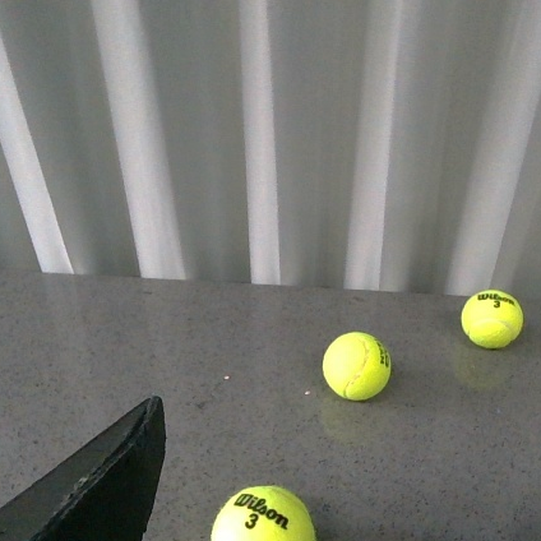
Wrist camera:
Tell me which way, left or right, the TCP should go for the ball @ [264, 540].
Left
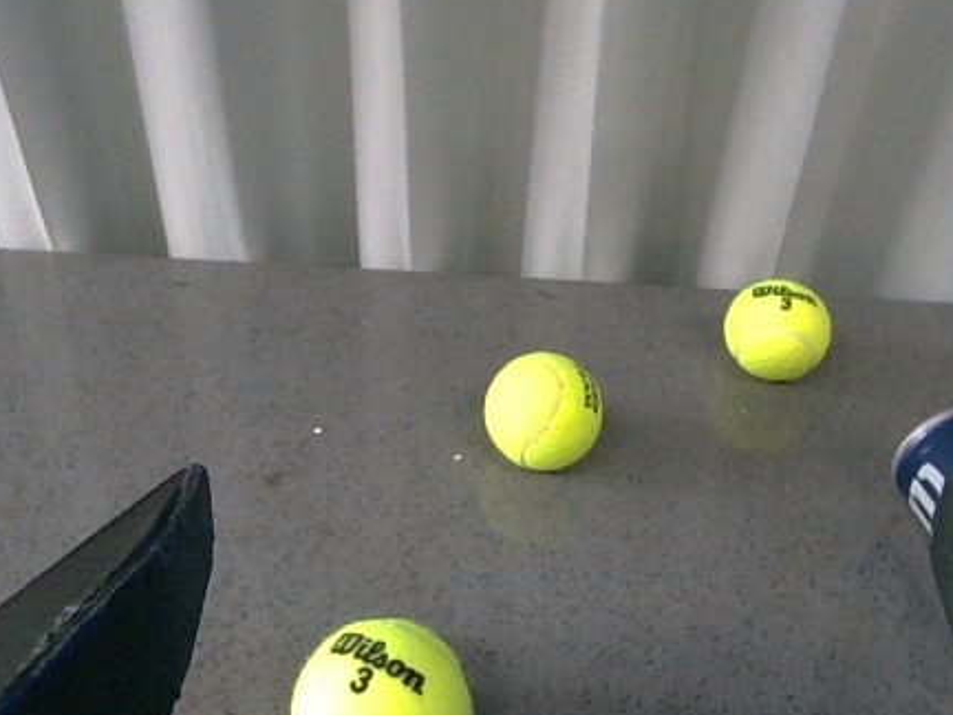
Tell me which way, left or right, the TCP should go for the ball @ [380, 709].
Left
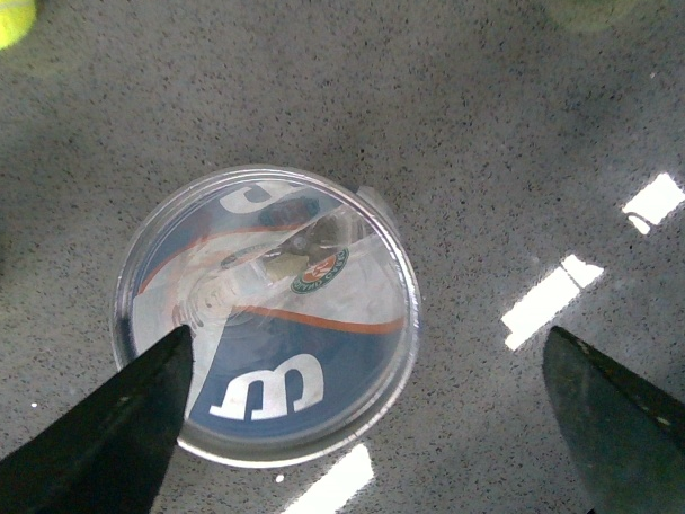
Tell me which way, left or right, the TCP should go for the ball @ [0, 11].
Left
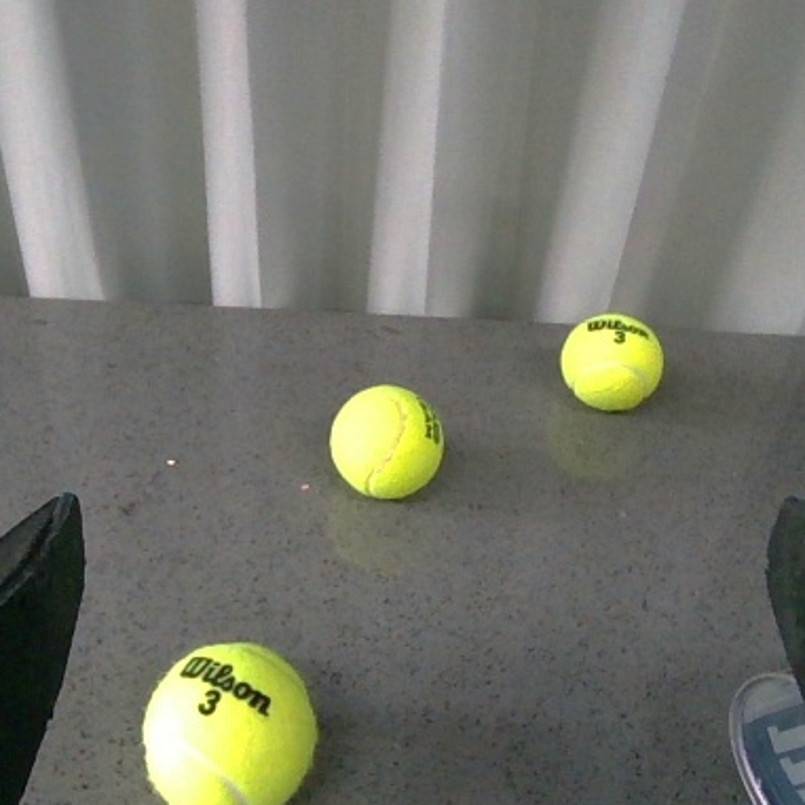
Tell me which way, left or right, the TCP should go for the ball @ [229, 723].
Left
